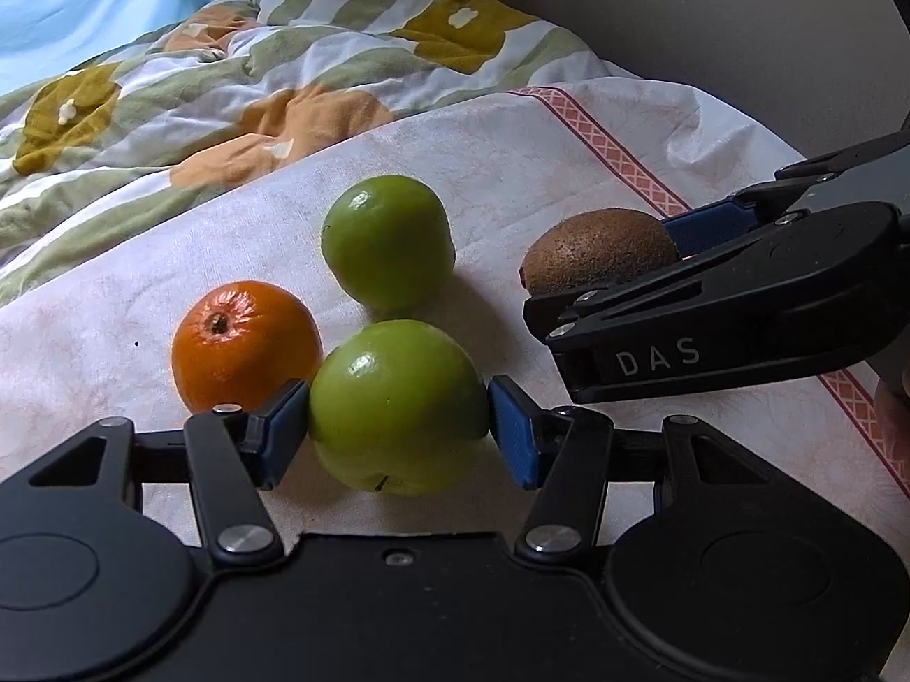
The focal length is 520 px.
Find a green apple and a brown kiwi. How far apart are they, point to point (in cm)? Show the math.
Green apple: pixel (398, 399), depth ≈ 12.5 cm
Brown kiwi: pixel (607, 244), depth ≈ 18.1 cm
Offset across the image ≈ 8.7 cm
Depth offset = 18.1 - 12.5 = 5.6 cm
Straight-line distance = sqrt(offset across the image^2 + depth offset^2) = sqrt(8.7^2 + 5.6^2) = 10.3 cm
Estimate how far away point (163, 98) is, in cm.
69.2
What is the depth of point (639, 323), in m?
0.102
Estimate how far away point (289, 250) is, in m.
0.258
